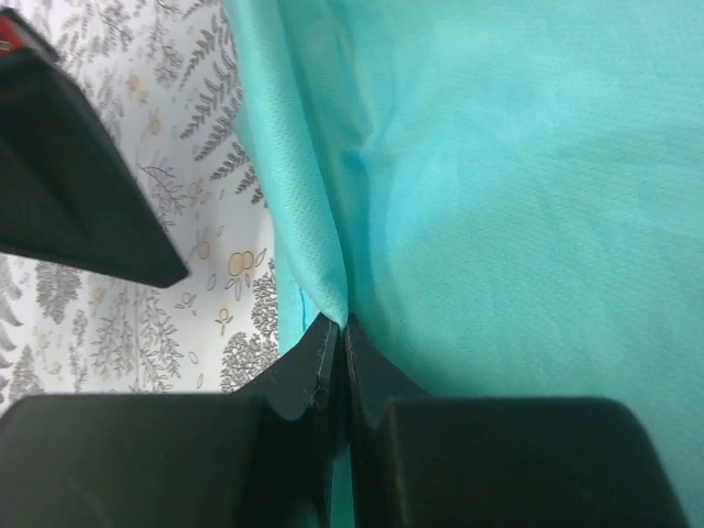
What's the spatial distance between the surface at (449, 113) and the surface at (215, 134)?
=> Around 12.5 cm.
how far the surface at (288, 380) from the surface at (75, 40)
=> I'd say 34.6 cm.
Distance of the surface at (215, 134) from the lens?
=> About 21.9 cm.
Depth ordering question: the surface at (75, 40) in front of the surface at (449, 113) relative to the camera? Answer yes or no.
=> No.
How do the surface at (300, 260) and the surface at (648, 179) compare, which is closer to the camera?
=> The surface at (648, 179) is closer to the camera.
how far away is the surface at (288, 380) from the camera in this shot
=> Approximately 8.6 cm.
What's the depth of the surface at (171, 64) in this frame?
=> 24.5 cm, roughly.
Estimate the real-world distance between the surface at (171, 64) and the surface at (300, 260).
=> Somewhere around 17.1 cm.
